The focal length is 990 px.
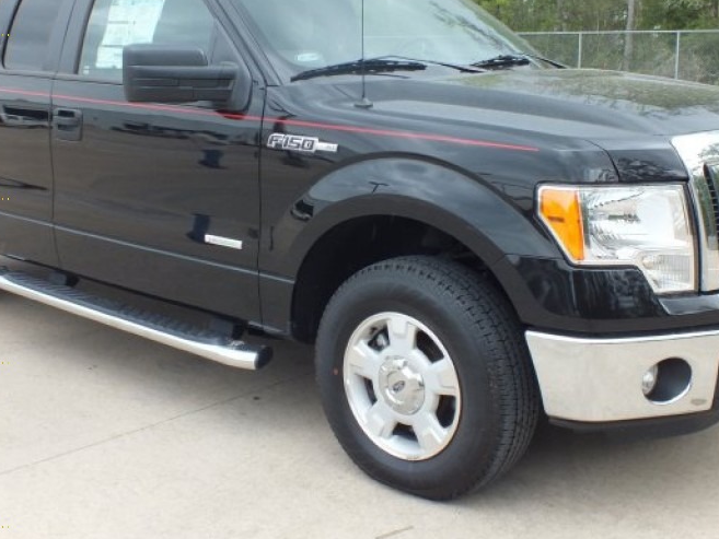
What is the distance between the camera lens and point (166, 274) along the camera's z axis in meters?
4.12

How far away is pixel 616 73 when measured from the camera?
4221 mm

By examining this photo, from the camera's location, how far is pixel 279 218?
3615 millimetres

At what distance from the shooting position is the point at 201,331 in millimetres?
4080

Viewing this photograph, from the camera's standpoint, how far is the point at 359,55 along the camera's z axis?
12.8 feet

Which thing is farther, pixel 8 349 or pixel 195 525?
pixel 8 349

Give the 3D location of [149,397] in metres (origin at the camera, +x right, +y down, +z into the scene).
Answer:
(-0.94, 0.57, 4.44)

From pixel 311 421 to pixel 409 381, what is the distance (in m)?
0.95

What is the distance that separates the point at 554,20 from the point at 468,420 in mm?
40055

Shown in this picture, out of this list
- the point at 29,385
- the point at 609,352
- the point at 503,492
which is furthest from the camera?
the point at 29,385

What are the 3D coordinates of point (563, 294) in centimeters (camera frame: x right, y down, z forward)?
(60, 7, 294)

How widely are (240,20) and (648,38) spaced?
20.2 metres

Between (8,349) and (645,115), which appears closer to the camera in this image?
(645,115)

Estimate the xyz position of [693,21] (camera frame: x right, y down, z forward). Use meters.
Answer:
(12.69, -9.45, 37.54)

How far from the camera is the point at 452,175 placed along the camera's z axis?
3145 mm

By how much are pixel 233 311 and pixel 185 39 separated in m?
1.13

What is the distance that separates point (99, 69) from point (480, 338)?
2.26 m

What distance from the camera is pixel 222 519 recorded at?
3.30m

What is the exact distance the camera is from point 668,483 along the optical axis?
3579mm

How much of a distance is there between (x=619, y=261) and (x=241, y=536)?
4.82 feet

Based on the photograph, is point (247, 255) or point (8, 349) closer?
point (247, 255)

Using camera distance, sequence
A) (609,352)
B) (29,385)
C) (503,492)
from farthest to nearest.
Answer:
1. (29,385)
2. (503,492)
3. (609,352)

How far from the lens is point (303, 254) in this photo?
356 cm
